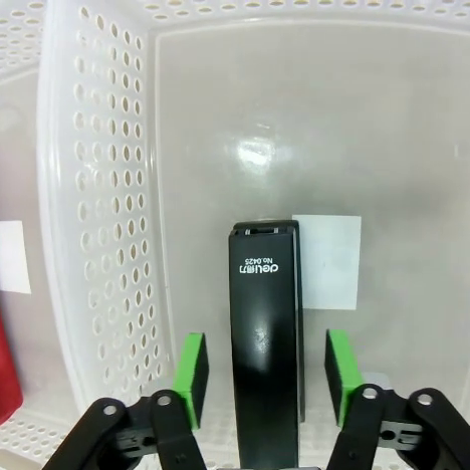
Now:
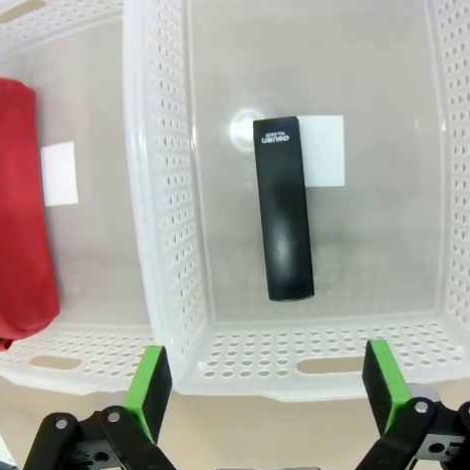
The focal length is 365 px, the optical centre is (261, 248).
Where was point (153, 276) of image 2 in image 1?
hidden
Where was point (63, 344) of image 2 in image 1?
[26, 439]
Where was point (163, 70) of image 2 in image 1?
[103, 157]
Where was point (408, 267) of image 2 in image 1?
hidden
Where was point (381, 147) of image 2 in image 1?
[409, 260]
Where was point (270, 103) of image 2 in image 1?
[261, 194]
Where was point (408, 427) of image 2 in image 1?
on the gripper
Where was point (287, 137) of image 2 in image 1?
[276, 266]
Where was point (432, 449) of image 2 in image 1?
on the gripper
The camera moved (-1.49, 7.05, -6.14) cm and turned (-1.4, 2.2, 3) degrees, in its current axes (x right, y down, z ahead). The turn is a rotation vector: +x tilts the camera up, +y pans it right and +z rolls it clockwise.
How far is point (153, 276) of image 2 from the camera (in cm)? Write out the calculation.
Match in image 1: hidden, so can't triangulate
Estimated depth ≈ 20.2 cm
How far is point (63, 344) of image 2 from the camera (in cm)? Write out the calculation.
Match in image 1: (26, 439)
Lens distortion: too large to triangulate
Estimated depth ≈ 27.1 cm
